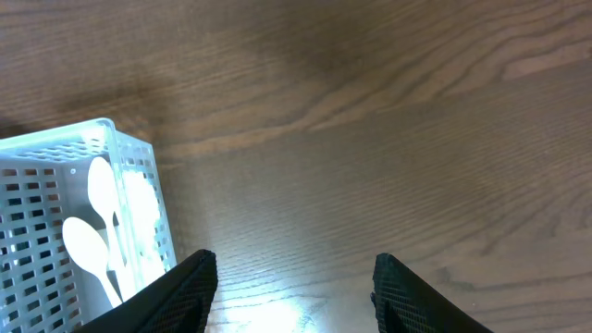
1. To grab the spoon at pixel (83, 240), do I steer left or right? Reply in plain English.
Pretty sure it's left.
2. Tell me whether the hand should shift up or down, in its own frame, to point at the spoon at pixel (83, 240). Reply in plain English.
Shift down.
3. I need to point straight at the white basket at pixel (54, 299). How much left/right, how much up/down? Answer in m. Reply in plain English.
Adjust 0.231 metres left and 0.165 metres down.
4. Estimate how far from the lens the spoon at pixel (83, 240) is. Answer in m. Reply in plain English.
Around 0.304 metres.
